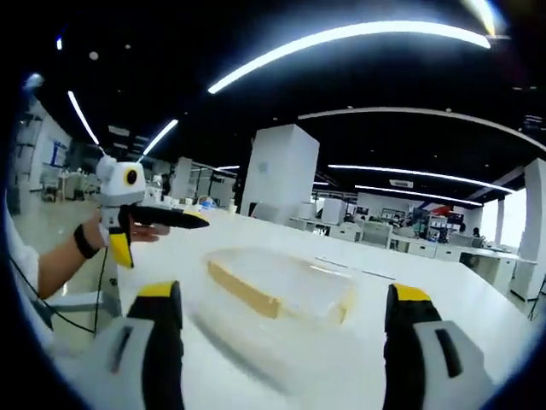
Could you estimate how far the spot at pixel x=409, y=182 is from the camera?
I'd say 4.7 metres.
depth check: the spot at pixel x=410, y=278 beyond the spot at pixel x=272, y=125? Write 1 for yes and 0 for no.
0
Along the viewing direction, how far away is the spot at pixel x=237, y=237?
Close to 0.7 metres.
Given the spot at pixel x=196, y=194 and the spot at pixel x=193, y=321, return the one farther from the camera.
Looks like the spot at pixel x=196, y=194.
What depth does the camera see the spot at pixel x=318, y=225 at?
Roughly 3.1 metres from the viewpoint.
